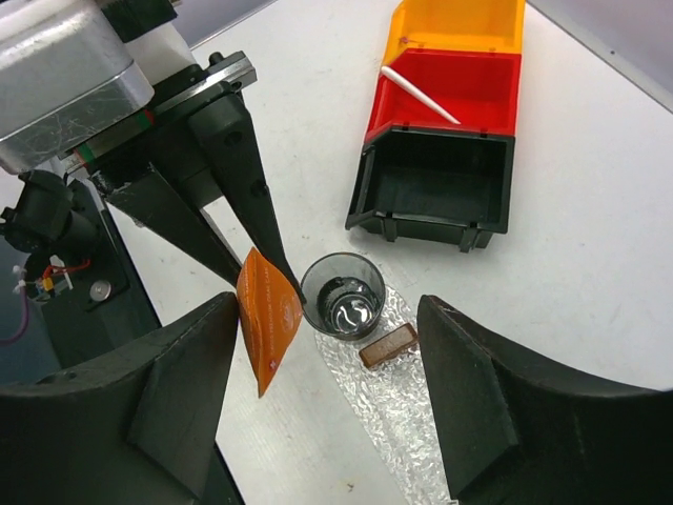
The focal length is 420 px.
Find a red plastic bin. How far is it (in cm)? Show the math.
Location: (475, 84)
Edge pixels: (375, 95), (517, 95)
Size in the image = 517 - 375 = 142 px
True size ~ 17.6 cm
Depth = focal length * true size / size in the image = 420 * 17.6 / 142 = 52.1 cm
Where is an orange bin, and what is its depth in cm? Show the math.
Location: (447, 25)
Edge pixels: (390, 32), (522, 32)
Size in the image = 522 - 390 = 132 px
True size ~ 17.5 cm
Depth = focal length * true size / size in the image = 420 * 17.5 / 132 = 55.7 cm
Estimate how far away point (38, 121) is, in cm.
9.7
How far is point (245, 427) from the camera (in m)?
0.470
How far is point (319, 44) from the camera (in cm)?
65.9
